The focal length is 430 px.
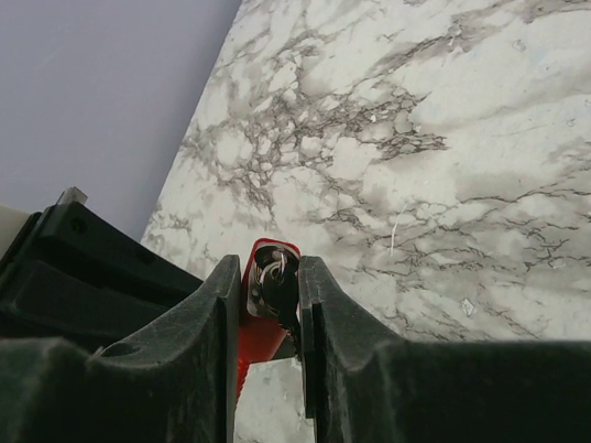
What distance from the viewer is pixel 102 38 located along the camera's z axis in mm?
678

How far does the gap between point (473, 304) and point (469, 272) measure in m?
0.020

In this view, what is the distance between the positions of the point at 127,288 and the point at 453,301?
19.1cm

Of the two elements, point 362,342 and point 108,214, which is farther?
point 108,214

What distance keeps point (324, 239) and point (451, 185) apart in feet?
0.410

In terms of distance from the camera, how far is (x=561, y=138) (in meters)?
0.251

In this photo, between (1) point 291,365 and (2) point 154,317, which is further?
(1) point 291,365

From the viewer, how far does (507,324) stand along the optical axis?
0.242 metres

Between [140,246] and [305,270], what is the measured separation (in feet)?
0.364

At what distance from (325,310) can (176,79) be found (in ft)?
2.453

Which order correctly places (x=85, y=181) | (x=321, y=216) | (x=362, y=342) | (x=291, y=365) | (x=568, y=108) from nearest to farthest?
(x=362, y=342) < (x=568, y=108) < (x=291, y=365) < (x=321, y=216) < (x=85, y=181)

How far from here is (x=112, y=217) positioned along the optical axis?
2.460ft

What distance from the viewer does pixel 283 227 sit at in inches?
17.20

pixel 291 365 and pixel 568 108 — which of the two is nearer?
pixel 568 108

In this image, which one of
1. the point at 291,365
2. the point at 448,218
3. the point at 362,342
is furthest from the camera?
the point at 291,365

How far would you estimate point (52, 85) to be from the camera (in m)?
0.654

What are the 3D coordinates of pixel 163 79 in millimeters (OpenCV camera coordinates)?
(-230, -246, 744)

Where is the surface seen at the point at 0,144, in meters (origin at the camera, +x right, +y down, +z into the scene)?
(-0.442, -0.114, 0.636)

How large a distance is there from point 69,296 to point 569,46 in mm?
311

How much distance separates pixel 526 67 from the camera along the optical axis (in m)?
0.284

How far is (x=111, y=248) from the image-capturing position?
196 mm

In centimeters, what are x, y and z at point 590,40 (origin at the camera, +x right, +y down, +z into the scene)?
(17.8, -10.9, 25.7)

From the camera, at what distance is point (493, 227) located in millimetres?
266
